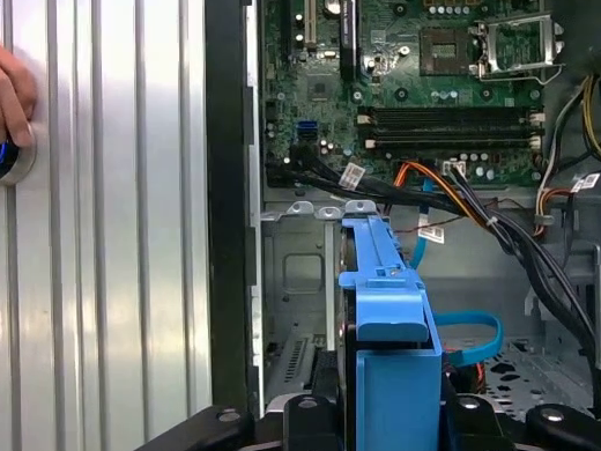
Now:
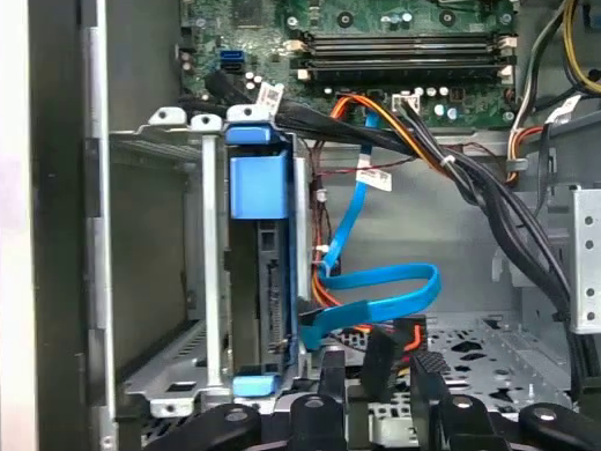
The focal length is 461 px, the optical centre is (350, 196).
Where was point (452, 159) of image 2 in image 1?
[495, 219]
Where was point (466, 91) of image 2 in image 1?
[502, 155]
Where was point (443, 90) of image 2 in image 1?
[483, 156]
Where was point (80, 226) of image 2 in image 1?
[243, 293]
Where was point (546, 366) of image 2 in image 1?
[570, 386]
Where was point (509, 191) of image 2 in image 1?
[540, 245]
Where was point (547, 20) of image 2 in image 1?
[569, 94]
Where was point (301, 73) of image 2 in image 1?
[368, 143]
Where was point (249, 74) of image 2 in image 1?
[322, 141]
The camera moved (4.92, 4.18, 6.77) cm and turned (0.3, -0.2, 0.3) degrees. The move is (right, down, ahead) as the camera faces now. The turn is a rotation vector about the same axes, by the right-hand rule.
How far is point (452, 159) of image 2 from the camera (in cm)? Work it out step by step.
In image 1: (495, 219)
Lens distortion: small
With the camera's turn undone = (495, 219) rotated by (-0.3, 0.2, -0.3) degrees = (497, 221)
Parallax in y = 221 − 159 = 62 px
Pixels from centre = 221 − 196 = 25 px
Depth = (focal length × move down − pixels from centre × move ahead) / parallax = (461 × 4.18 − 25 × 6.77) / 62 = (1926.98 − 169.25) / 62 = 1757.73 / 62 = 28.4 cm
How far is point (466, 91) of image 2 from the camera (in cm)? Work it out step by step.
In image 1: (502, 155)
Lens distortion: small
With the camera's turn undone = (502, 155) rotated by (-0.3, 0.2, -0.3) degrees = (504, 157)
Parallax in y = 157 − 91 = 66 px
Pixels from centre = 157 − 196 = -39 px
Depth = (focal length × move down − pixels from centre × move ahead) / parallax = (461 × 4.18 − (-39) × 6.77) / 66 = (1926.98 − (-264.03)) / 66 = 2191.01 / 66 = 33.2 cm
